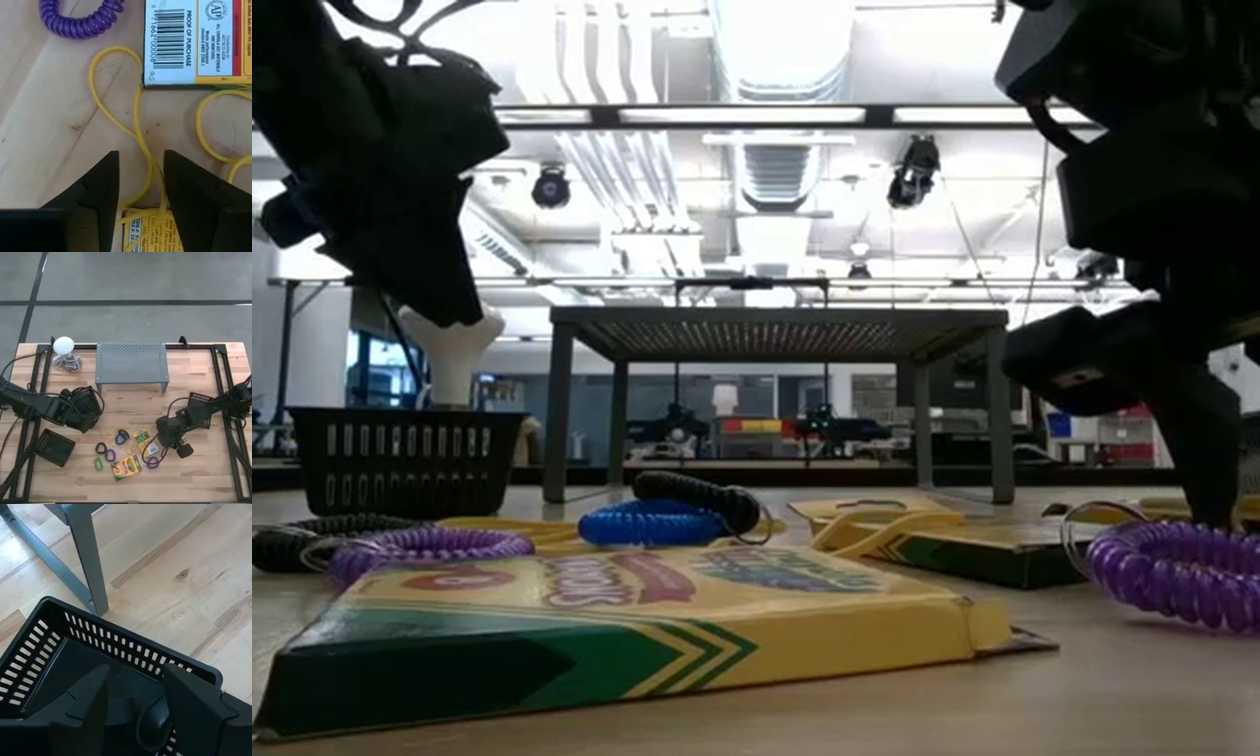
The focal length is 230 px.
Q: How far forward must the end effector still travel before its fingertips draw level with the black slotted basket located at (101, 654)?
A: 104 millimeters
Q: What is the lateral distance, with direction, from the gripper tips to the black slotted basket located at (101, 654)?
A: 26 millimeters to the left
